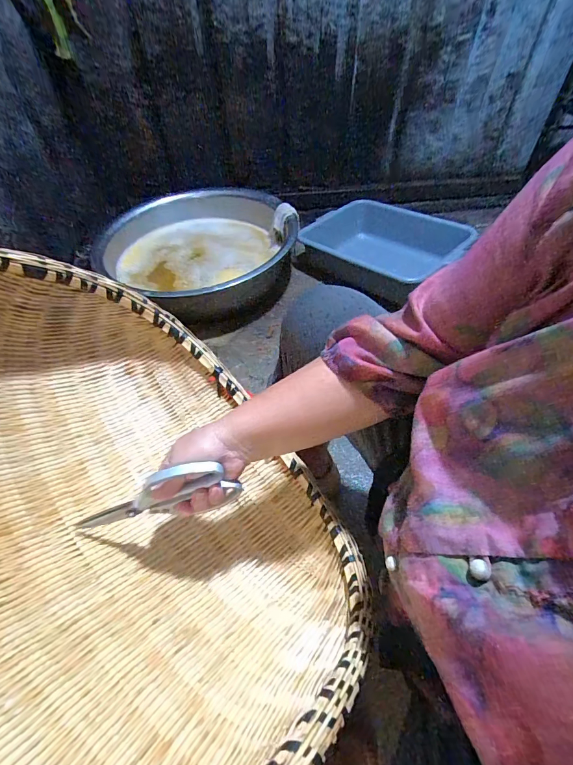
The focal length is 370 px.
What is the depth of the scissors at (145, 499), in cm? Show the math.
Edges: (78, 522), (241, 492)
Actual size across the line of sight: about 18.9 cm
Size in the image = sqrt((241 - 78)^2 + (522 - 492)^2) = 166 px
Distance = focal length * actual size / size in the image = 370 * 18.9 / 166 = 42.1 cm
